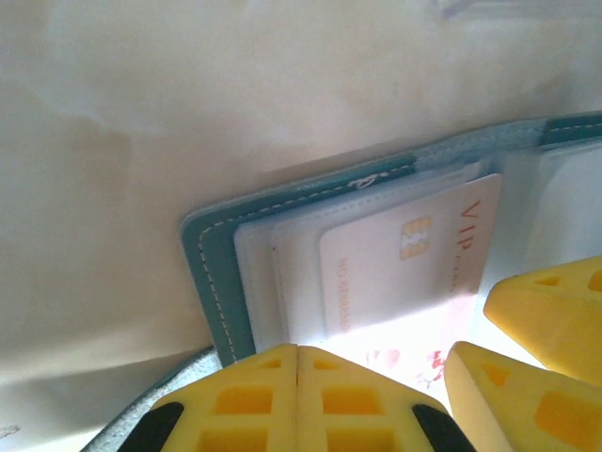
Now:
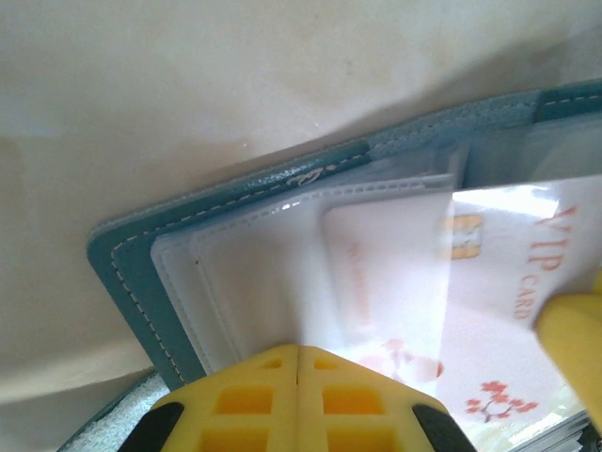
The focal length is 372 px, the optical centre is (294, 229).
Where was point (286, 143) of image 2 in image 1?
[340, 150]
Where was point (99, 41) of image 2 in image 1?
[208, 60]
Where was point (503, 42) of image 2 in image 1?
[518, 74]
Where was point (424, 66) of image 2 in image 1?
[454, 91]
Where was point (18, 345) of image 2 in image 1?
[100, 317]
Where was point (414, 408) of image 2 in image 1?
on the gripper
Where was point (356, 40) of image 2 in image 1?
[402, 67]
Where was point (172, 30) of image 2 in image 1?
[264, 53]
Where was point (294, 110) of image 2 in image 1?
[349, 122]
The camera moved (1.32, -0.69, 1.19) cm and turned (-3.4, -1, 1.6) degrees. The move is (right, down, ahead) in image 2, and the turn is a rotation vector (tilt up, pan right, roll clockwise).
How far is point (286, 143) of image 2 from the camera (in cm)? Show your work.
In image 1: (340, 150)
Lens distortion: small
Corrected for the turn = (340, 150) rotated by (3.4, 1, -1.6) degrees = (345, 125)
Parallax in x = 345 - 286 = 59 px
Pixels from centre = 345 - 294 = 51 px
Depth = (focal length * move right - pixels from centre * move ahead) / parallax = (372 * 1.32 - 51 * 1.19) / 59 = (491.04 - 60.69) / 59 = 430.35 / 59 = 7.3 cm
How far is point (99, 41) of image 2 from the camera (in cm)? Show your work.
In image 1: (208, 60)
Lens distortion: small
Corrected for the turn = (208, 60) rotated by (3.4, 1, -1.6) degrees = (207, 36)
Parallax in x = 207 - 99 = 108 px
Pixels from centre = 207 - 294 = -87 px
Depth = (focal length * move right - pixels from centre * move ahead) / parallax = (372 * 1.32 - (-87) * 1.19) / 108 = (491.04 - (-103.53)) / 108 = 594.57 / 108 = 5.5 cm
